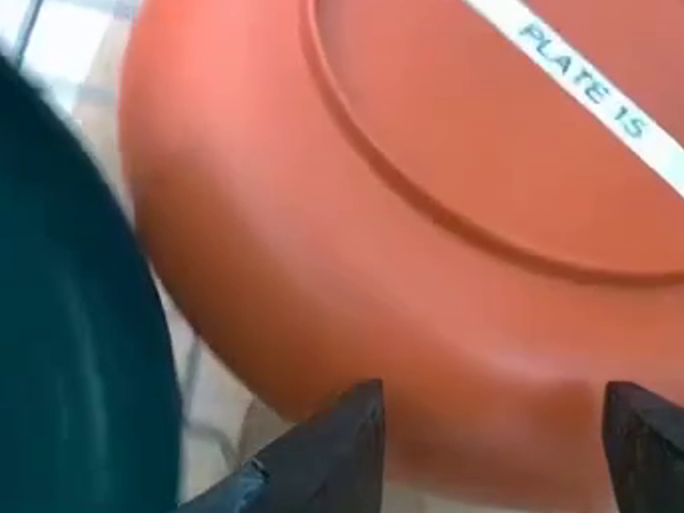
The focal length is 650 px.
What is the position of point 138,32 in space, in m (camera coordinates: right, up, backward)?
(-0.043, 0.048, -0.149)

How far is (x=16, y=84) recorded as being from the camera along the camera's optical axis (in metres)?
0.13

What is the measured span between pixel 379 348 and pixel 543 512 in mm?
46

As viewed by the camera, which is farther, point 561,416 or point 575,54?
point 575,54

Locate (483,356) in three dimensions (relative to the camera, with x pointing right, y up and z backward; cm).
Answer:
(2.5, -1.7, -11.0)

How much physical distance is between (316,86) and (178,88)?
27 mm

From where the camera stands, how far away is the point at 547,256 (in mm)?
114

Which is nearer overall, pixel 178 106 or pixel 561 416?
pixel 561 416

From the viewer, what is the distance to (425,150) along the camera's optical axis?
12.3cm

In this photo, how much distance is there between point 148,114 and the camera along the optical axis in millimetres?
136

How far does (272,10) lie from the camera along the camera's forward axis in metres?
0.13

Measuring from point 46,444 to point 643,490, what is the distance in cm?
11.4

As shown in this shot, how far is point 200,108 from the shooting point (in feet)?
0.42

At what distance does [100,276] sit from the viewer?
13.9 cm

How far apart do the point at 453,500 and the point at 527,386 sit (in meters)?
0.03

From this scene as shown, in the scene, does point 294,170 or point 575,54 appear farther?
point 575,54

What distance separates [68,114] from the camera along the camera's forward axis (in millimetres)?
198

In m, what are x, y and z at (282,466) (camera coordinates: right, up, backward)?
(-0.007, -0.024, -0.073)

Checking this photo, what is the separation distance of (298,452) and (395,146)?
65mm

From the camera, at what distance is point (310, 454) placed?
3.00 inches

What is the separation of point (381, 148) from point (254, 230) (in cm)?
2.7
